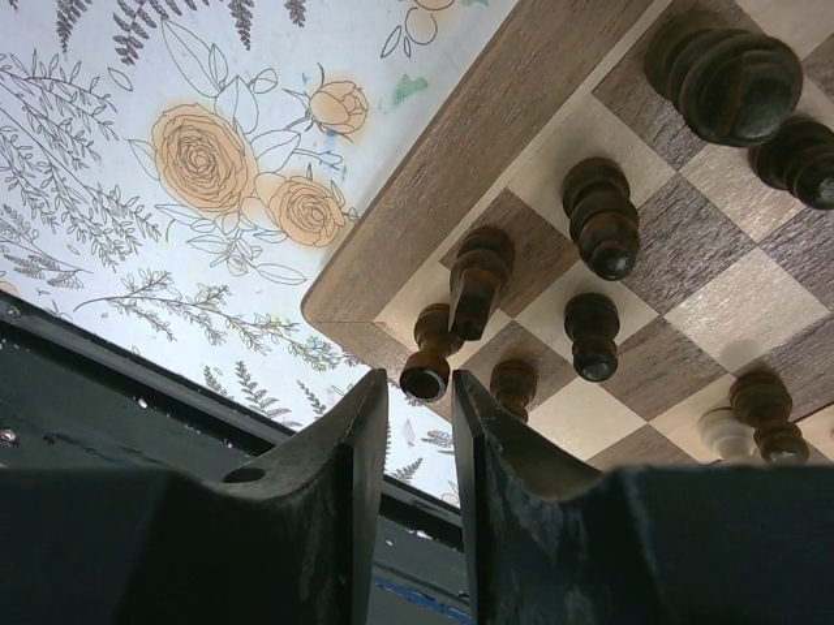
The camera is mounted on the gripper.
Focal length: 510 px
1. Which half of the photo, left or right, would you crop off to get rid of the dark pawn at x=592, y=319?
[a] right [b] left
a
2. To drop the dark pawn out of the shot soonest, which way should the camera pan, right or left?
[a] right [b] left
b
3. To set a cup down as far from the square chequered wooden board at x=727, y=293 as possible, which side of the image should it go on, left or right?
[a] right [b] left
b
